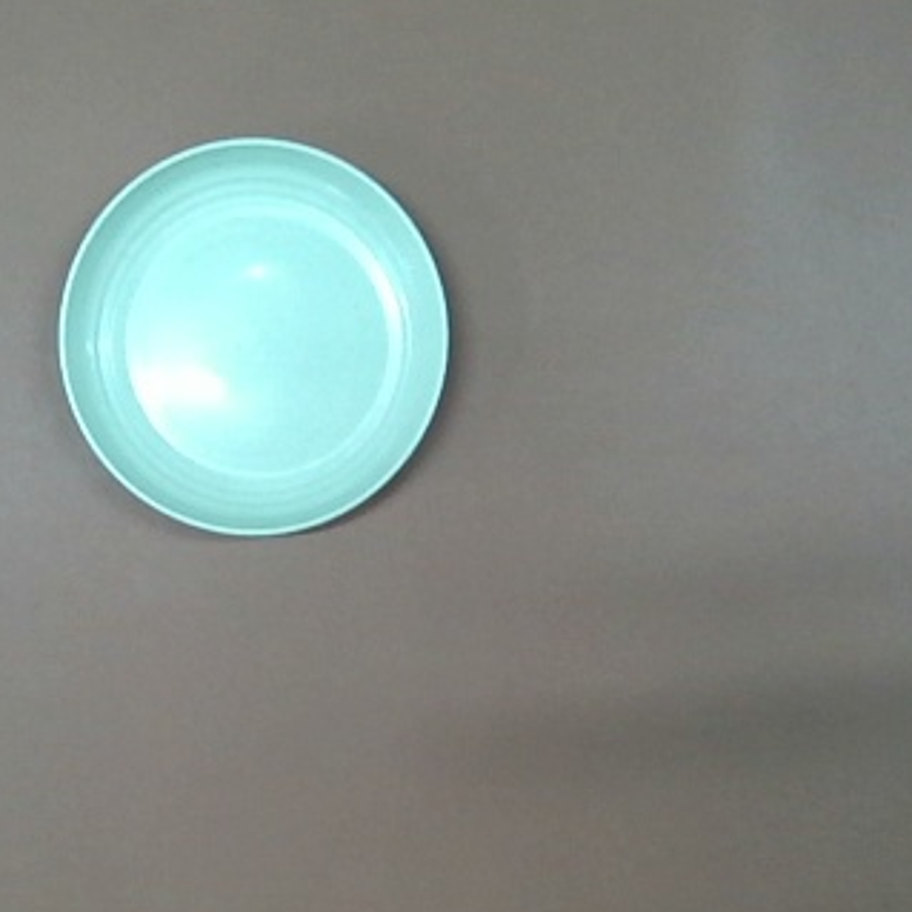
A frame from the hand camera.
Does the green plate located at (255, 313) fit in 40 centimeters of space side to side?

Yep

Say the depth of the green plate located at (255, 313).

0.584 meters or so.

